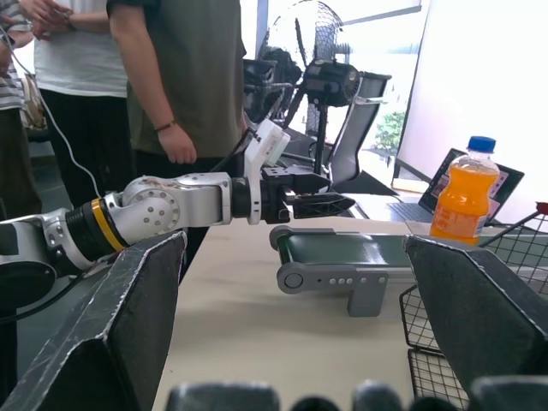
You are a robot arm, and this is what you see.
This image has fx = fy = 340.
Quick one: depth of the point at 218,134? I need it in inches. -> Around 37.9in.
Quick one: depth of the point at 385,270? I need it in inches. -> Around 15.8in.
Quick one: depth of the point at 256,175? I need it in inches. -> Around 15.0in.
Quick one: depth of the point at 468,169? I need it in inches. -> Around 16.7in.
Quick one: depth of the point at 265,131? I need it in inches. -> Around 14.9in.
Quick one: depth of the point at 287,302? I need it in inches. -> Around 17.0in.
